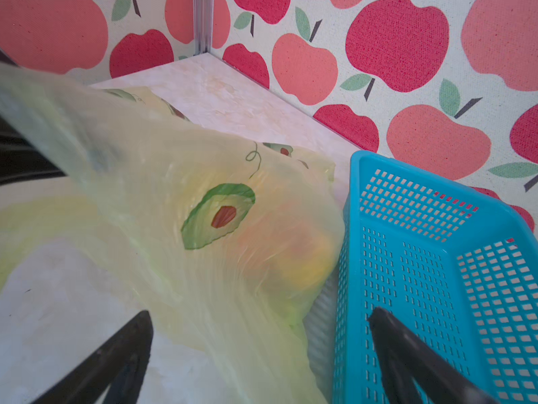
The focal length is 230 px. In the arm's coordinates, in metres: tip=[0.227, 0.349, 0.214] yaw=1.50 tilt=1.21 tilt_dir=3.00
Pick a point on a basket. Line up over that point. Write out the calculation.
Basket: pixel (443, 258)
Going straight down, the gripper lands at: (227, 379)
Gap right in the image ≈ 0.359 m
Gap up in the image ≈ 0.167 m
Image right, in the arm's axes = (cos(yaw), sin(yaw)) = (cos(1.50), sin(1.50)) = (0.071, 0.997)
Image up, in the arm's axes = (-sin(yaw), cos(yaw)) = (-0.997, 0.071)
Move = gap right · image right + gap up · image up = 0.359 · (0.071, 0.997) + 0.167 · (-0.997, 0.071) = (-0.141, 0.370) m
Goal = tip + move = (0.227, 0.349) + (-0.141, 0.370) = (0.086, 0.719) m
Distance to move = √((-0.141)² + 0.370²) = 0.396 m
Lined up before moving (within 0.02 m)? 0.396 ≥ 0.02, so no
